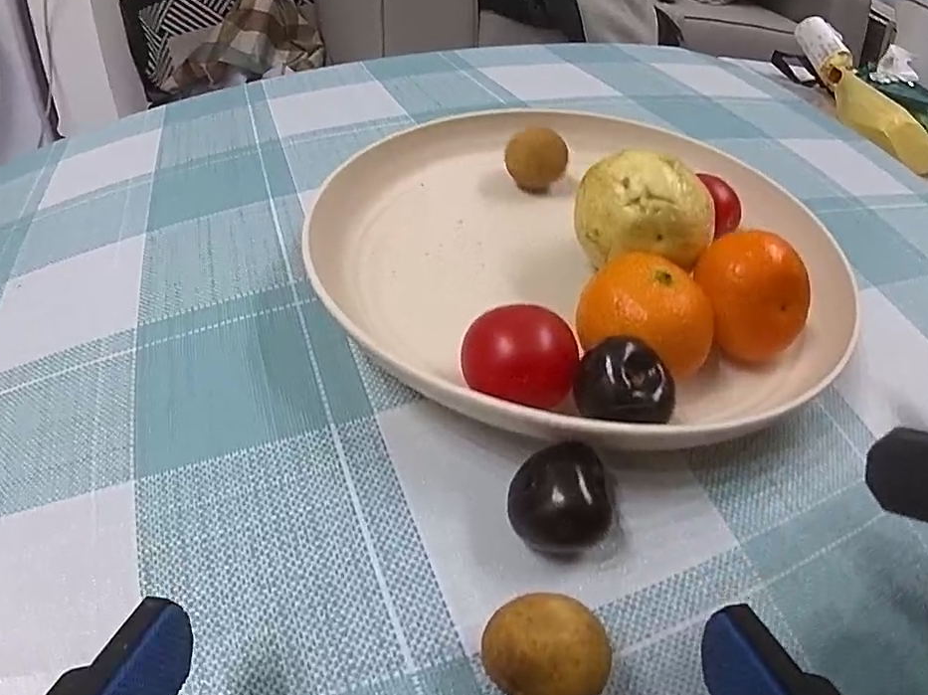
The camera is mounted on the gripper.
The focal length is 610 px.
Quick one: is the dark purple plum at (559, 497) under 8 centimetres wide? Yes.
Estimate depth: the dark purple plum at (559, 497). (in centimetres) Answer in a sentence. Seen from the camera, the dark purple plum at (559, 497) lies at a depth of 16.5 centimetres.
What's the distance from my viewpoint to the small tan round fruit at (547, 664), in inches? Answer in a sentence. From the lens, the small tan round fruit at (547, 664) is about 5.1 inches away.
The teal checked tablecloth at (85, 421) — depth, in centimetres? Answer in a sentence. Along the camera's viewing axis, the teal checked tablecloth at (85, 421) is 21.0 centimetres out.
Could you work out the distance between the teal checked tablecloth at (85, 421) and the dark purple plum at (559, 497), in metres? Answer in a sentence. As the crow flies, the teal checked tablecloth at (85, 421) to the dark purple plum at (559, 497) is 0.179 metres.
